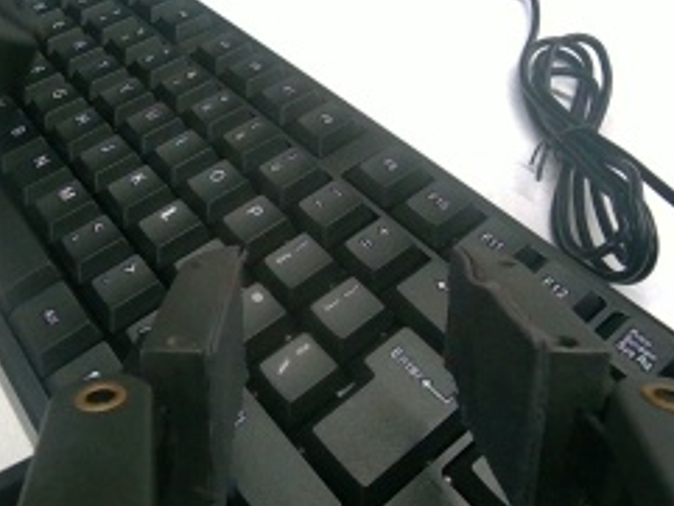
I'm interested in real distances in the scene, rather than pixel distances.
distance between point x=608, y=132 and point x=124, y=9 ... 189 millimeters.
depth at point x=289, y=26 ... 266 millimeters.
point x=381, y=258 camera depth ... 154 millimeters.
